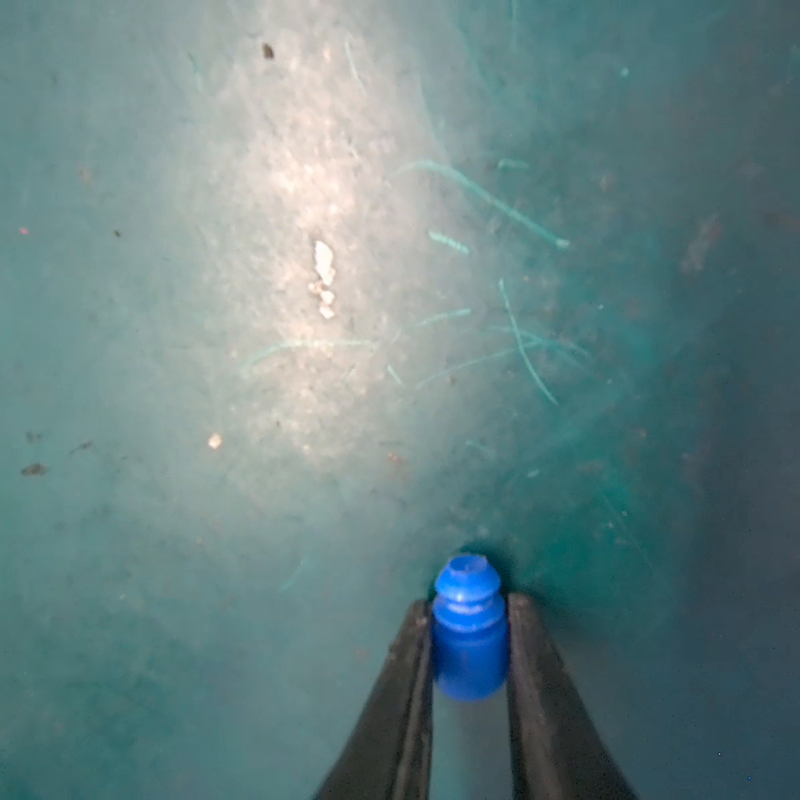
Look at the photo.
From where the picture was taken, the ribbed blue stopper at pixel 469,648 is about 3 inches away.
